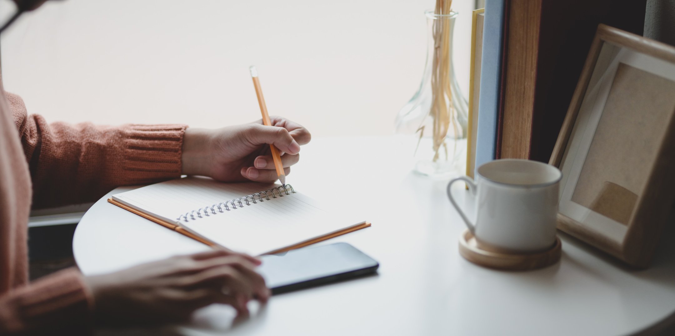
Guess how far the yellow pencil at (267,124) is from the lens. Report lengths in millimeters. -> That's 944 millimeters.
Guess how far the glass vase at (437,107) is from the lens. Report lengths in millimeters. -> That's 934 millimeters.
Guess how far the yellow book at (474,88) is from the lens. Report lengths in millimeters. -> That's 893 millimeters.
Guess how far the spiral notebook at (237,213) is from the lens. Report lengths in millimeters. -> That's 823 millimeters.
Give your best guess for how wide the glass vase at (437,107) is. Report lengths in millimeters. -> Probably around 82 millimeters.
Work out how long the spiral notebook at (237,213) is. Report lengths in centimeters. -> About 28.5 centimeters, I think.
